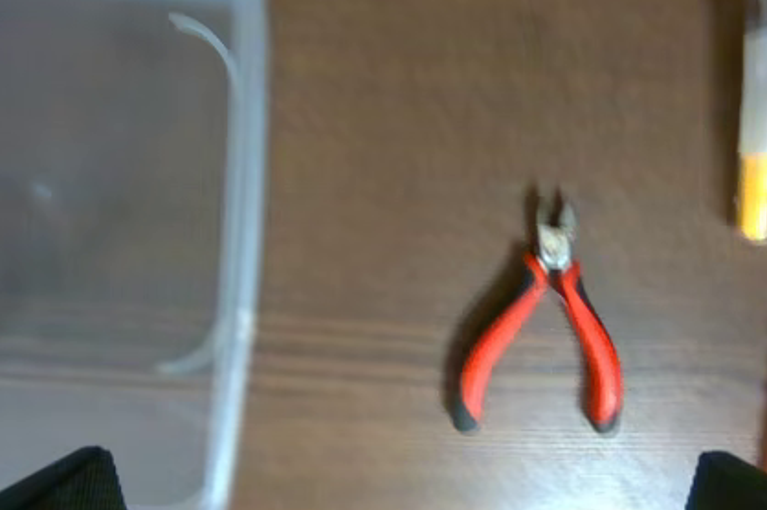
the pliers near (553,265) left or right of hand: Right.
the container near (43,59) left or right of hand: Left.
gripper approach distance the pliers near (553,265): 0.161 m.
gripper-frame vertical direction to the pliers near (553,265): Down.
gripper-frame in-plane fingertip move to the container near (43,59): Left by 0.144 m, up by 0.046 m.
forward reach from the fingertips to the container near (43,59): 0.177 m.
